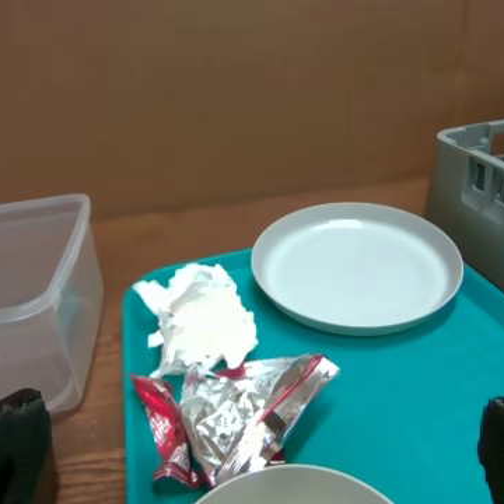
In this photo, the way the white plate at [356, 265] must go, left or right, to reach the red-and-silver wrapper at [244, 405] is left.
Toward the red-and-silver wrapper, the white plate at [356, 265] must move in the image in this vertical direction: down.
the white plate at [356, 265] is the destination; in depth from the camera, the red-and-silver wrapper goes farther
